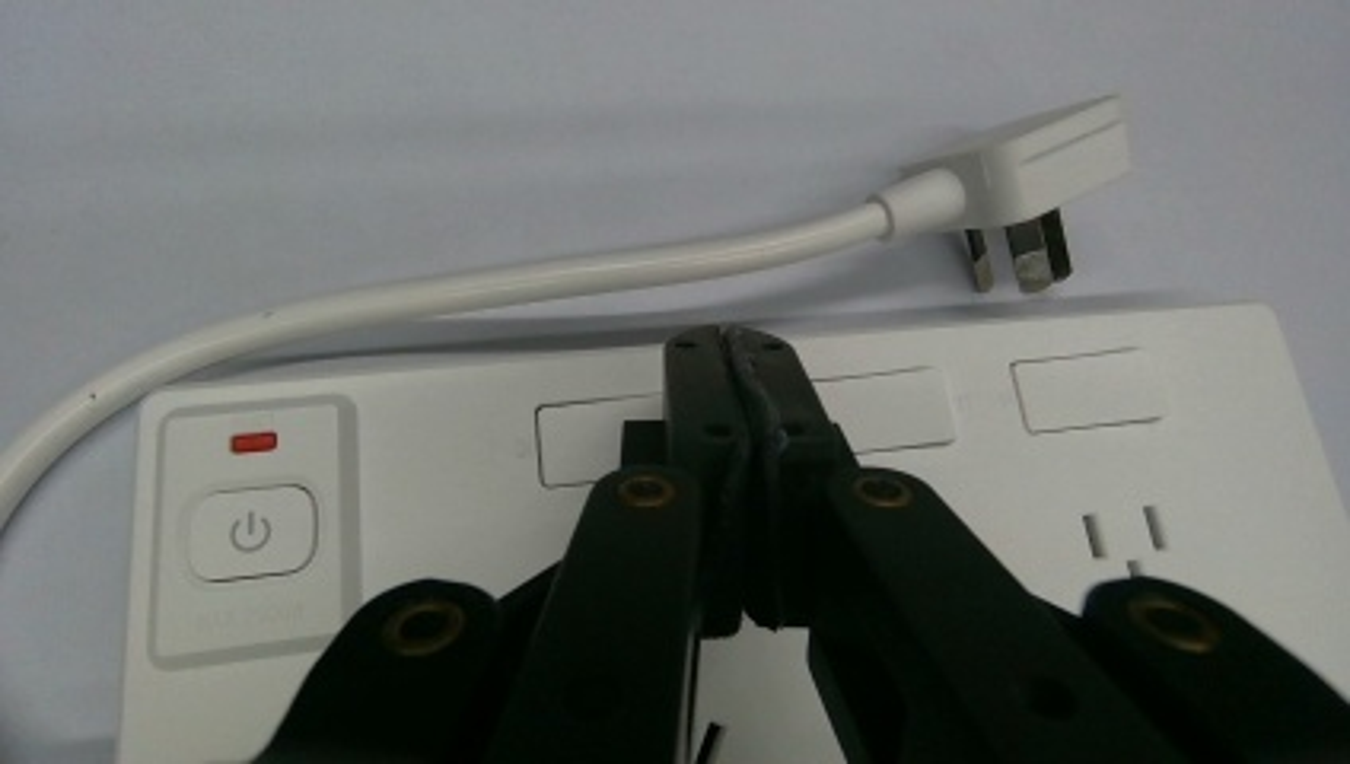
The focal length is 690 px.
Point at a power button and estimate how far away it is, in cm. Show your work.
Position in the image: (249, 530)
Opposite edges: (190, 540), (314, 527)
Apparent size = √((314 − 190)² + (540 − 527)²) = 125 px
Real size ≈ 1.7 cm
Depth = focal length × real size / apparent size = 690 × 1.7 / 125 = 9.4 cm
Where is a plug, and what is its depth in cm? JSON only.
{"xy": [1030, 167], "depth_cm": 13.0}
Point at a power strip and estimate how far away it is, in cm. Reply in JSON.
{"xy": [1109, 434], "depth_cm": 12.8}
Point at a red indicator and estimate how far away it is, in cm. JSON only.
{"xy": [256, 440], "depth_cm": 10.7}
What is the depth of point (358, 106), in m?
0.153
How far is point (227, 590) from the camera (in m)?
0.101
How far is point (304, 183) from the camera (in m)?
0.146
